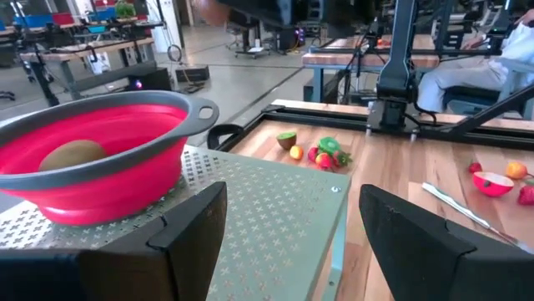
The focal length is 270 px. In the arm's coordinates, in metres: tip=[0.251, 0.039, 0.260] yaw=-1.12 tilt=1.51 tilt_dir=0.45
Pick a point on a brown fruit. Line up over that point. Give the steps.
Brown fruit: at (74, 155)
Where the gripper would land: below the picture
Error right in the picture: about -0.210 m
Error up in the picture: about 0.157 m
Picture right, in the arm's axes = (cos(yaw), sin(yaw)) = (cos(-1.12), sin(-1.12)) = (0.436, -0.900)
Picture up, in the arm's axes = (-sin(yaw), cos(yaw)) = (0.900, 0.436)
Move = error right * picture right + error up * picture up = -0.210 * (0.436, -0.900) + 0.157 * (0.900, 0.436) = (0.050, 0.257) m
Goal = tip + move = (0.251, 0.039) + (0.050, 0.257) = (0.301, 0.296) m
Length of the move = sqrt(0.050^2 + 0.257^2) = 0.262 m
Lined up before the move (within 0.02 m)? 0.262 >= 0.02, so no
